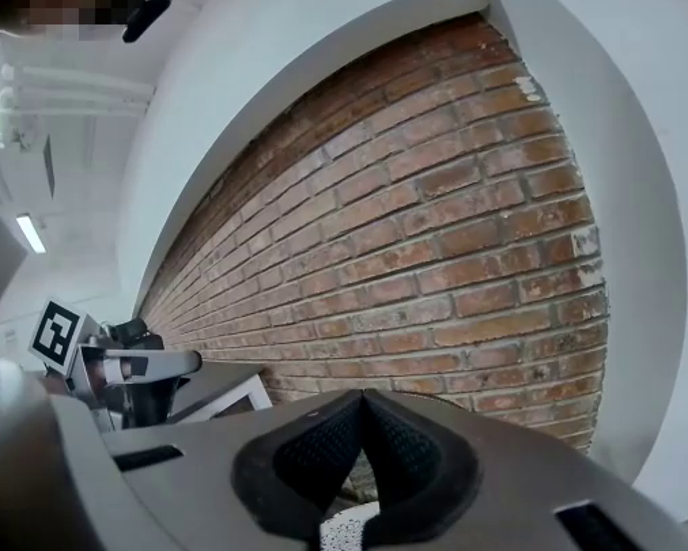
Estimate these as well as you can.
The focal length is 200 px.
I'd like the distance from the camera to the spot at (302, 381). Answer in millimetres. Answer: Roughly 636 millimetres.
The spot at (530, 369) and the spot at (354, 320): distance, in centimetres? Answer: Roughly 41.5 centimetres.
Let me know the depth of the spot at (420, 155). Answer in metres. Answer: Roughly 0.367 metres.
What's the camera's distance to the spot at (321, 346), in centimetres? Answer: Roughly 56.4 centimetres.
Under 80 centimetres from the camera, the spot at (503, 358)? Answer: Yes.
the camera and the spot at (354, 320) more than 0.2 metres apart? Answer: Yes.
